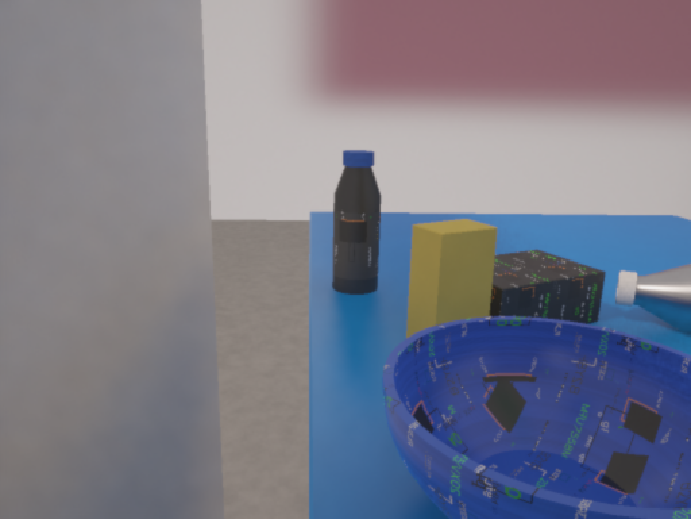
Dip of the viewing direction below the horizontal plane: 16 deg
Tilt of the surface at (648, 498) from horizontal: 35 deg
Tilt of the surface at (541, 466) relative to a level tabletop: 0 deg
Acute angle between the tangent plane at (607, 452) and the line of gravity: 54 deg
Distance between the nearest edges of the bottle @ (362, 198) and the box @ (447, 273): 107 millimetres
